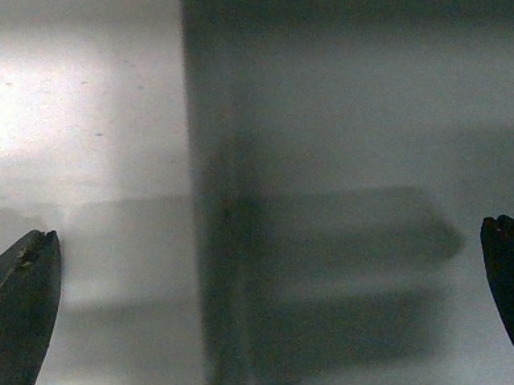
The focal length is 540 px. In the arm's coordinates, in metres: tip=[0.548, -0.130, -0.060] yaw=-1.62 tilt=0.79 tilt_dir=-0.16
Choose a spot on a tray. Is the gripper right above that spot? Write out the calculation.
Tray: at (407, 99)
Where the gripper would land: (261, 242)
Offset right in the image ≈ 0.032 m
Offset up in the image ≈ 0.029 m
Image right, in the arm's axes = (cos(yaw), sin(yaw)) = (cos(-1.62), sin(-1.62)) = (-0.049, -0.999)
Image up, in the arm's axes = (-sin(yaw), cos(yaw)) = (0.999, -0.049)
Move = offset right × image right + offset up × image up = 0.032 × (-0.049, -0.999) + 0.029 × (0.999, -0.049) = (0.027, -0.033) m
Target = tip + move = (0.548, -0.130) + (0.027, -0.033) = (0.575, -0.163) m
Length of the move = √(0.027² + (-0.033)²) = 0.043 m
Lined up (within 0.02 m)? 0.043 ≥ 0.02, so no
